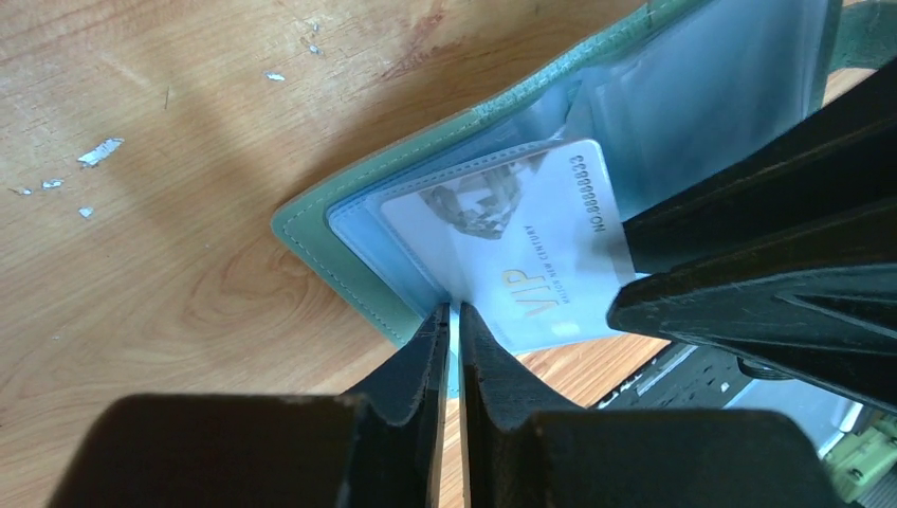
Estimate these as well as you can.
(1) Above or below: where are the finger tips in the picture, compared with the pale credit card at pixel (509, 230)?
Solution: Below.
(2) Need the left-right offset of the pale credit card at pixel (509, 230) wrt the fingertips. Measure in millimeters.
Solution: 16 mm right.
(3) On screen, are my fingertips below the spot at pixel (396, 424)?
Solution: No.
